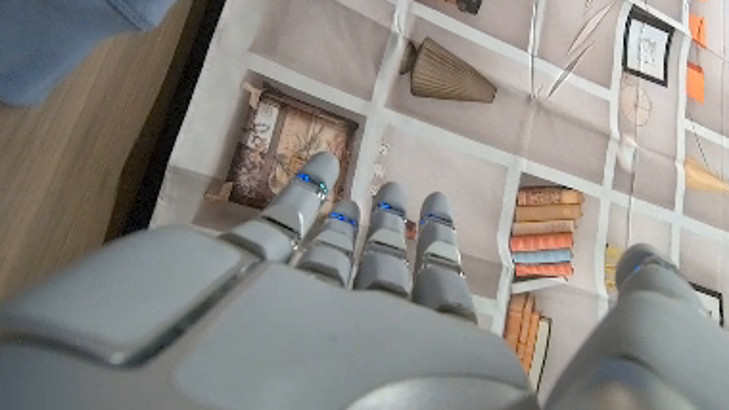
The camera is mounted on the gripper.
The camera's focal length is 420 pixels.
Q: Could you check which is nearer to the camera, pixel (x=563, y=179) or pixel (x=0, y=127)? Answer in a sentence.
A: Between pixel (x=563, y=179) and pixel (x=0, y=127), the one more in the foreground is pixel (x=0, y=127).
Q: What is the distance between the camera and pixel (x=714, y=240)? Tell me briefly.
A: The photo places pixel (x=714, y=240) at a depth of 58.9 centimetres.
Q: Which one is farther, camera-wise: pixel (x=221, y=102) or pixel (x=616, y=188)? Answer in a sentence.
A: Comparing pixel (x=616, y=188) and pixel (x=221, y=102), the more distant object is pixel (x=616, y=188).
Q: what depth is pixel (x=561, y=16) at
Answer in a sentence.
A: The estimated depth of pixel (x=561, y=16) from the camera is 59.3 centimetres.
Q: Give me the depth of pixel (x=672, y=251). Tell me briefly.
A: The distance between the lens and pixel (x=672, y=251) is 57.3 centimetres.
